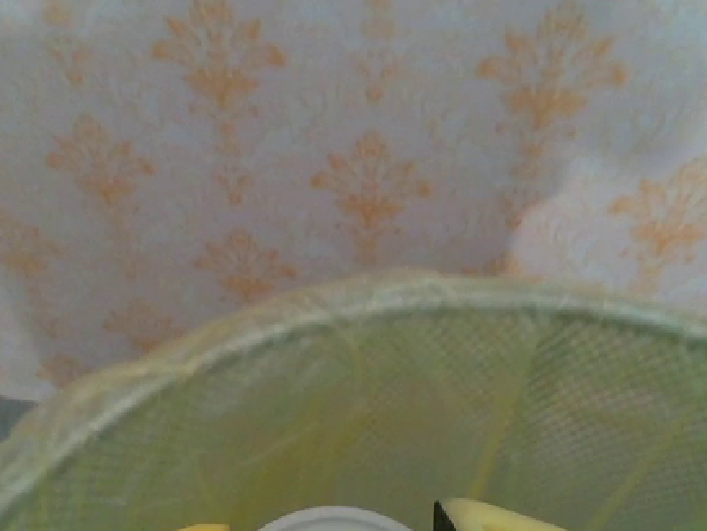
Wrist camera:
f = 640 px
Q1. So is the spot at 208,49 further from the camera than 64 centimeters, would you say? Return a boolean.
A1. False

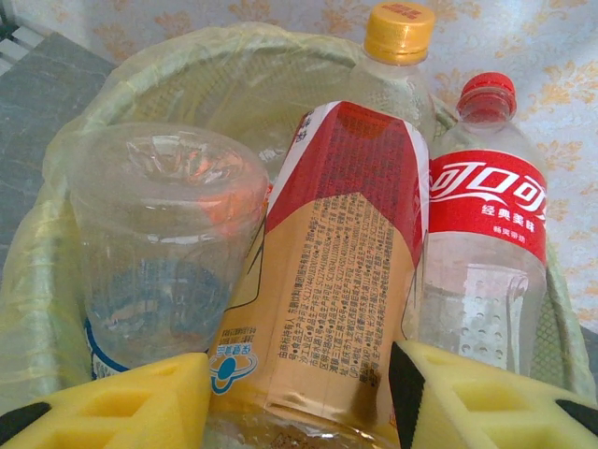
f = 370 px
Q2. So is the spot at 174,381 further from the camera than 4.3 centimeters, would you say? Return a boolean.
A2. True

